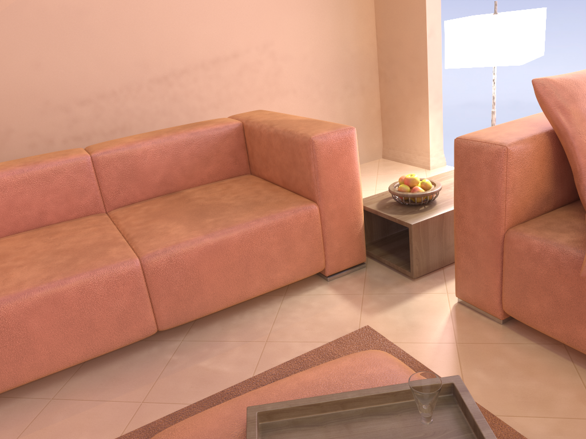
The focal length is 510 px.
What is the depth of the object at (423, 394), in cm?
95.2
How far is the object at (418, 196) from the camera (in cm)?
230.5
